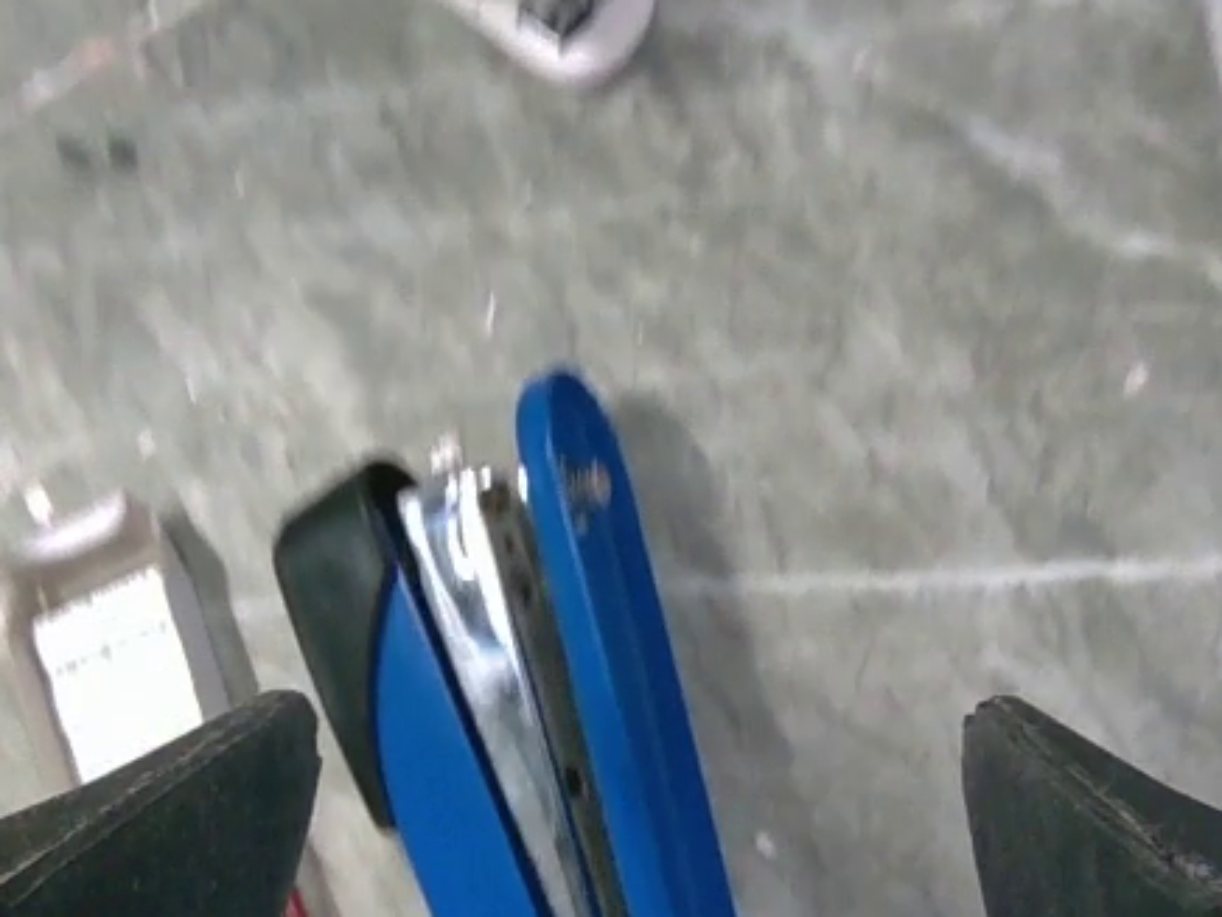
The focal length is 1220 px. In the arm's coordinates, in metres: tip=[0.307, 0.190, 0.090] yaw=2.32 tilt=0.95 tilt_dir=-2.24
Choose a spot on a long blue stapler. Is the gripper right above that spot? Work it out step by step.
Long blue stapler: pixel (466, 579)
Where the gripper would land: (742, 700)
Offset right in the picture ≈ -0.045 m
Offset up in the picture ≈ 0.022 m
Picture right, in the arm's axes = (cos(yaw), sin(yaw)) = (cos(2.32), sin(2.32)) = (-0.681, 0.732)
Picture up, in the arm's axes = (-sin(yaw), cos(yaw)) = (-0.732, -0.681)
Move = offset right × picture right + offset up × picture up = -0.045 × (-0.681, 0.732) + 0.022 × (-0.732, -0.681) = (0.015, -0.048) m
Target = tip + move = (0.307, 0.190) + (0.015, -0.048) = (0.322, 0.142) m
Distance to move = √(0.015² + (-0.048)²) = 0.050 m
Lined up (within 0.02 m)? 0.050 ≥ 0.02, so no
